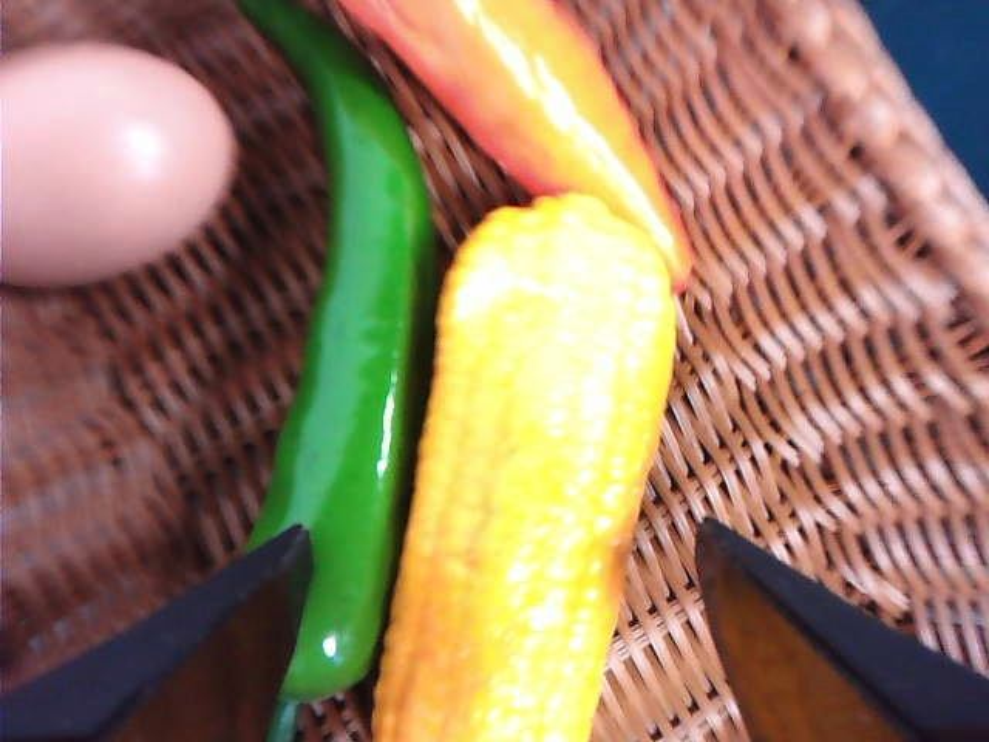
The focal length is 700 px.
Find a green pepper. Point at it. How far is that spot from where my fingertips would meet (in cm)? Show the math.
Where the fingertips would meet: pixel (511, 540), depth ≈ 12.3 cm
Green pepper: pixel (363, 387), depth ≈ 13.9 cm
Ahead = object depth - fingertip depth = 13.9 - 12.3 = 1.6 cm
Right of the fingertips ≈ -2.9 cm
Down from the fingertips ≈ -2.7 cm
Distance = √(ahead² + right² + down²) = √(1.6² + (-2.9)² + (-2.7)²) = 4.3 cm
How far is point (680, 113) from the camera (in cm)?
16.4
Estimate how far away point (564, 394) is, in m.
0.126
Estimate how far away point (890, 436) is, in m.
0.154
